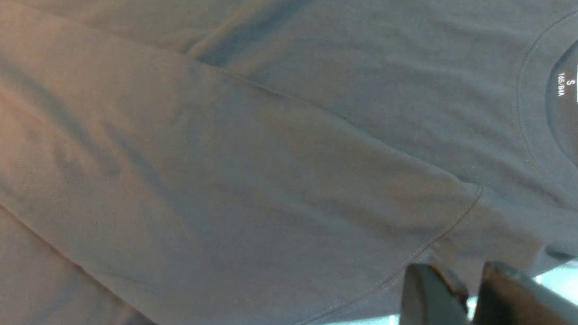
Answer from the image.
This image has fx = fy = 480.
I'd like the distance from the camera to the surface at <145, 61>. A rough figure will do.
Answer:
Approximately 15 inches.
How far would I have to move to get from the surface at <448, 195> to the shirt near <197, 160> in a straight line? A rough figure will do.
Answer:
Approximately 7 inches.
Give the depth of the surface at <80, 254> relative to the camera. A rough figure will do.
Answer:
Approximately 13 inches.
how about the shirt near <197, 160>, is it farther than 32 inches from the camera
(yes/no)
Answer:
No.
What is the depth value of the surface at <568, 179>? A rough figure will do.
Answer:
Approximately 14 inches.
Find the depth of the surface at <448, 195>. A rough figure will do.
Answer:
Approximately 14 inches.
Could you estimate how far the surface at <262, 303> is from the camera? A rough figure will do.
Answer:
Approximately 13 inches.
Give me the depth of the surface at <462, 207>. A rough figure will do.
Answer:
Approximately 13 inches.
